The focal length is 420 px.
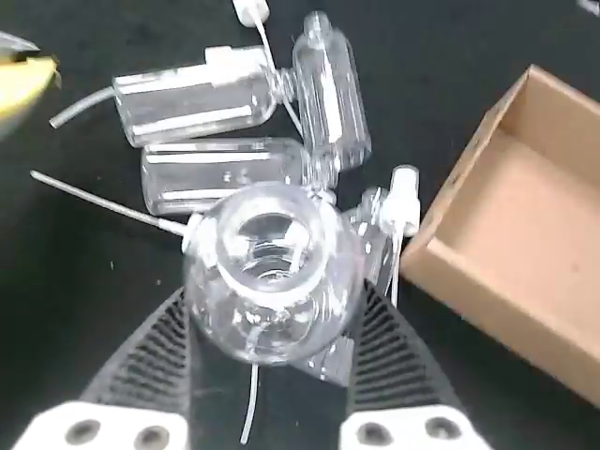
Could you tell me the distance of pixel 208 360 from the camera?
0.766 ft

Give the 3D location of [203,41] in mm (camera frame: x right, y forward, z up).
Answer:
(-62, 293, 122)

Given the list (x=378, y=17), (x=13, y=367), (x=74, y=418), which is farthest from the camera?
(x=378, y=17)

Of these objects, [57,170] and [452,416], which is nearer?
[452,416]

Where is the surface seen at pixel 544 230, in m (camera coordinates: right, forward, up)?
(0.164, 0.281, -0.007)

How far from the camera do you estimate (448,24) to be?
0.327m

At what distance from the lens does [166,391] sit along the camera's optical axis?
0.092 meters

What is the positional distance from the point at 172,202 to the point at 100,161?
55mm

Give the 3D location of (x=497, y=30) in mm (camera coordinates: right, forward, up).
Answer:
(158, 333, 148)

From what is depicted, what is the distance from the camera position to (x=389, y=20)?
322 mm

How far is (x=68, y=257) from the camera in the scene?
0.791 ft

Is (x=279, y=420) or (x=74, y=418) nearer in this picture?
(x=74, y=418)

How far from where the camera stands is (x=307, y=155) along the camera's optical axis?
0.860 ft

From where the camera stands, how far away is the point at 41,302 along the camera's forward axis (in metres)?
0.233

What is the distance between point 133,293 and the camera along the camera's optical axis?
23.8 centimetres

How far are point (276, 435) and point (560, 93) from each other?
0.269m

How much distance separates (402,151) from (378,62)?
0.235ft

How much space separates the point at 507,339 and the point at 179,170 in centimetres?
21.5

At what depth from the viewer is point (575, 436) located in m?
0.245

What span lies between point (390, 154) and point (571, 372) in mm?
165

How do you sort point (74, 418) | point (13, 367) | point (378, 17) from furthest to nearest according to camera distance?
point (378, 17) → point (13, 367) → point (74, 418)

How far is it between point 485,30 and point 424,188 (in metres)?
0.148

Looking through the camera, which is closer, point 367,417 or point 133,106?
point 367,417
